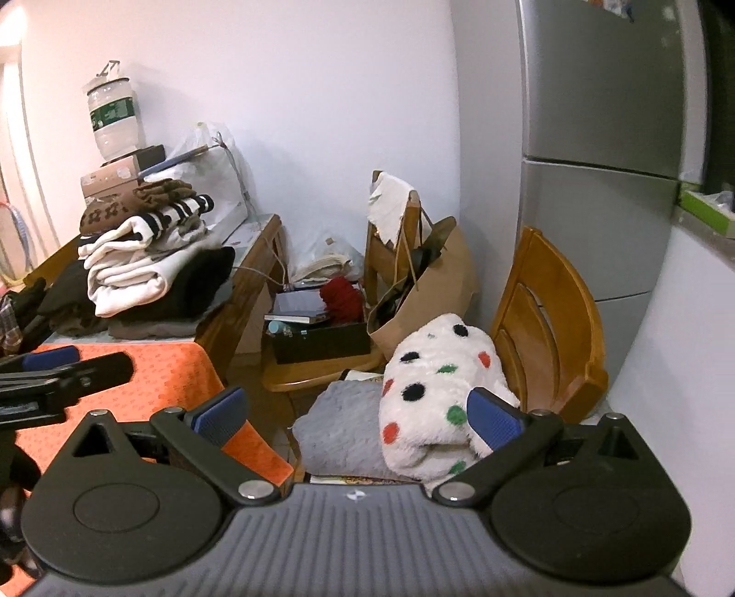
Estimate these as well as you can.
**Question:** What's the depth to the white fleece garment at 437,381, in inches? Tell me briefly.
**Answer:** Roughly 22.7 inches.

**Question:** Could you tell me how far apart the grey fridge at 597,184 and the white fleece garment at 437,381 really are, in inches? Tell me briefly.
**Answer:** Close to 23.7 inches.

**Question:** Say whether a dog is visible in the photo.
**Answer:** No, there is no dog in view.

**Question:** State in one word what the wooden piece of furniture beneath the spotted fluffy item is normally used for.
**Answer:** Sitting

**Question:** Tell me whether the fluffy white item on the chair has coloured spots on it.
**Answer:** Yes, it has black, red and green spots.

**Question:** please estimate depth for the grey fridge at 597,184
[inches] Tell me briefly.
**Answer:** Estimated at 24.3 inches.

